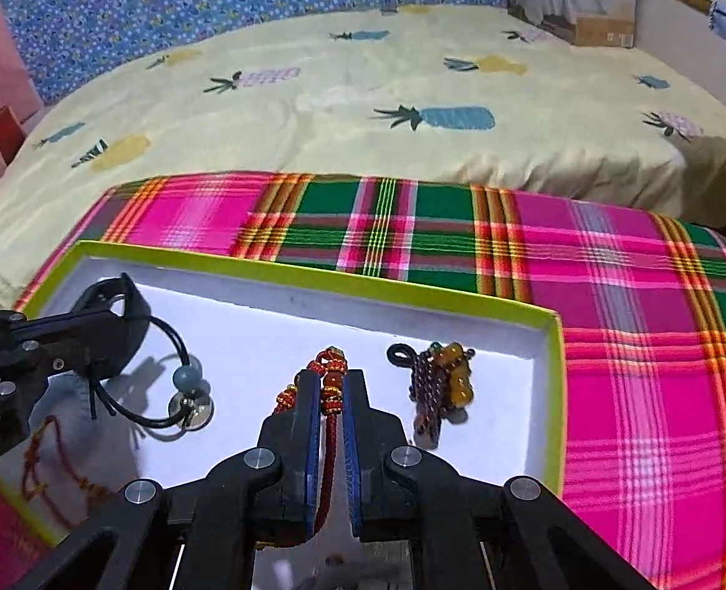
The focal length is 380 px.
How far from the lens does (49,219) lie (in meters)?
0.402

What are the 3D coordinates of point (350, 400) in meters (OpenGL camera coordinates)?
(-0.003, -0.028, -0.099)

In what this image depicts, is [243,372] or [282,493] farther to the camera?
[243,372]

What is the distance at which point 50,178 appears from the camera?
49.8 cm

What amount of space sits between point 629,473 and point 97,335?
9.33 inches

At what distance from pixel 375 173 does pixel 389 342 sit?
0.259 metres

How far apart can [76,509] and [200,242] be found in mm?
179

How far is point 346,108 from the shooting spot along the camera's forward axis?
52.3cm

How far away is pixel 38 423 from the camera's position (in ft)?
0.455

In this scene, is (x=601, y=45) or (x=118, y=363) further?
(x=601, y=45)

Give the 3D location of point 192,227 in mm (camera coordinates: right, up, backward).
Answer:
(-117, 46, -244)

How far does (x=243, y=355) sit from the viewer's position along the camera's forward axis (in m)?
0.177

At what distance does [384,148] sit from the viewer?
0.424 metres

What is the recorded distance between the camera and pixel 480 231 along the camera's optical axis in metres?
0.221

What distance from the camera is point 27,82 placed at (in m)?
0.795

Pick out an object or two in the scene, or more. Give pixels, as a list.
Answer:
- red braided bracelet (329, 416)

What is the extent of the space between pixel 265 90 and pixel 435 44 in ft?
1.445

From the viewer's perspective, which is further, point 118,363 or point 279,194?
point 279,194
